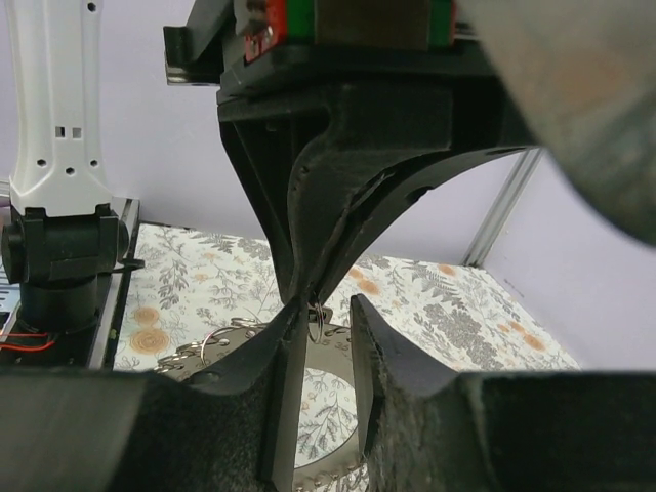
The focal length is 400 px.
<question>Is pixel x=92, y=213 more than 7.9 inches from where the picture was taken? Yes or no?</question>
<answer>yes</answer>
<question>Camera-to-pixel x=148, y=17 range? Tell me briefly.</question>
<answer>Around 21.2 inches.</answer>
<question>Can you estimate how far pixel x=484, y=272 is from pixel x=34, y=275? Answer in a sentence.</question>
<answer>I'd say 31.6 inches.</answer>
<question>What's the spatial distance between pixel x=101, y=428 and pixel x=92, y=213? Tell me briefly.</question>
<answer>Somewhere around 14.0 inches.</answer>
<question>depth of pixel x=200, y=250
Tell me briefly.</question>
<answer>Roughly 23.8 inches.</answer>
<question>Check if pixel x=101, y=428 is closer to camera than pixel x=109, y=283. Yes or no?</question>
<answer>yes</answer>
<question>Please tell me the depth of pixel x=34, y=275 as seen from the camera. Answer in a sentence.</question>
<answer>Its depth is about 12.7 inches.</answer>
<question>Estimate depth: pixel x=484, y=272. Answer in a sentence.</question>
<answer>Pixel x=484, y=272 sits about 34.6 inches away.</answer>
